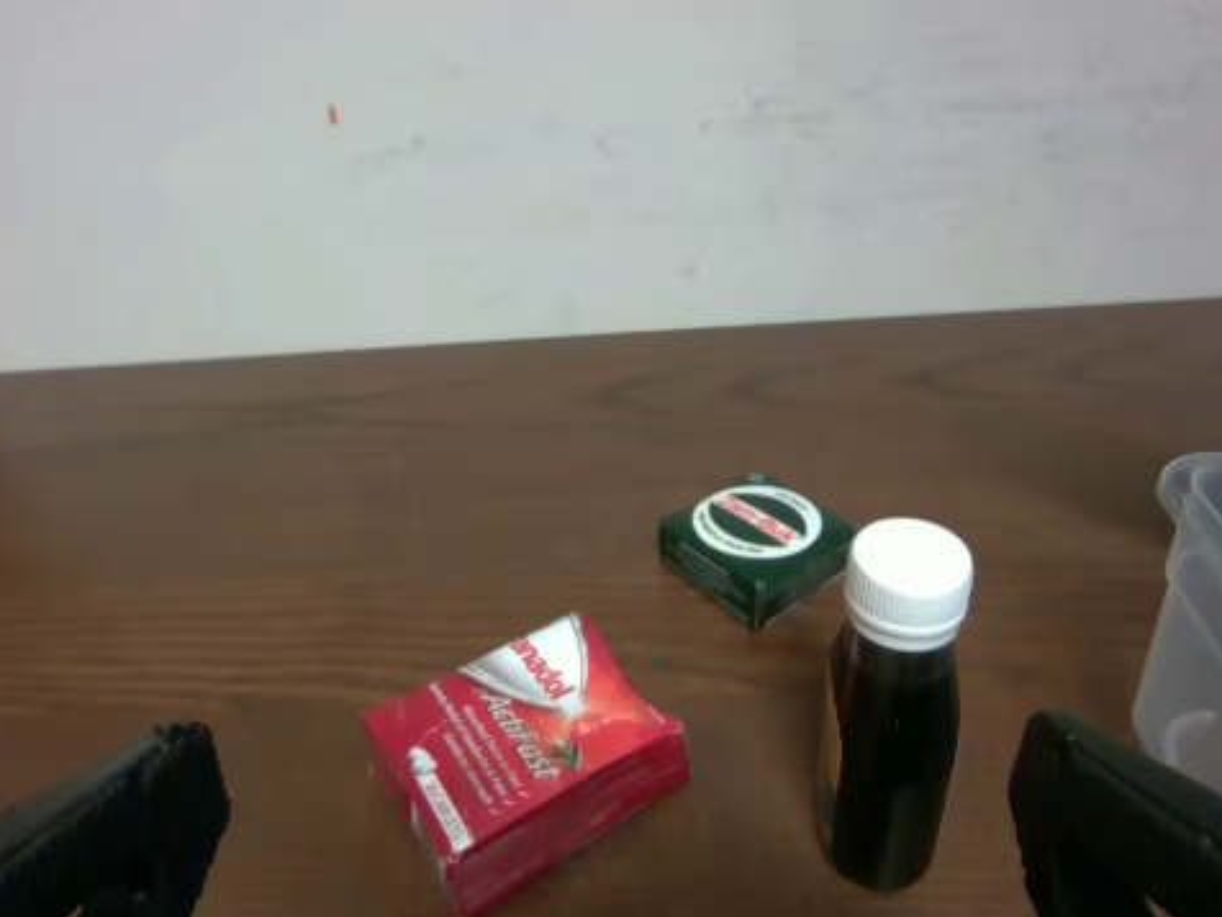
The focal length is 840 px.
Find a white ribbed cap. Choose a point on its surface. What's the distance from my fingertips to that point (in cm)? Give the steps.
Where the fingertips would meet: pixel (588, 759), depth ≈ 9.5 cm
White ribbed cap: pixel (907, 561), depth ≈ 20.7 cm
Ahead = object depth − fingertip depth = 20.7 − 9.5 = 11.2 cm
Right of the fingertips ≈ 7.8 cm
Down from the fingertips ≈ -1.0 cm
Straight-line distance = √(ahead² + right² + down²) = √(11.2² + 7.8² + (-1.0)²) = 13.7 cm
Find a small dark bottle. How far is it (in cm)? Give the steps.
Location: (889, 730)
Edges: (826, 698), (956, 710)
Span in the image = √((956 − 826)² + (710 − 698)²) = 131 px
Actual span ≈ 3.4 cm
Distance from the camera = focal length × actual span / span in the image = 840 × 3.4 / 131 = 21.8 cm
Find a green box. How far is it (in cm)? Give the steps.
Location: (753, 543)
Edges: (699, 502), (815, 587)
Span in the image = √((815 − 699)² + (587 − 502)²) = 144 px
Actual span ≈ 6.4 cm
Distance from the camera = focal length × actual span / span in the image = 840 × 6.4 / 144 = 37.3 cm
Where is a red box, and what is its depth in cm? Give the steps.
Location: (524, 748)
Edges: (411, 818), (641, 698)
Span in the image = √((641 − 411)² + (818 − 698)²) = 259 px
Actual span ≈ 8.1 cm
Distance from the camera = focal length × actual span / span in the image = 840 × 8.1 / 259 = 26.3 cm
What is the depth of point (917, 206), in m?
0.565
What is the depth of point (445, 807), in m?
0.248
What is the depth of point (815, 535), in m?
0.355
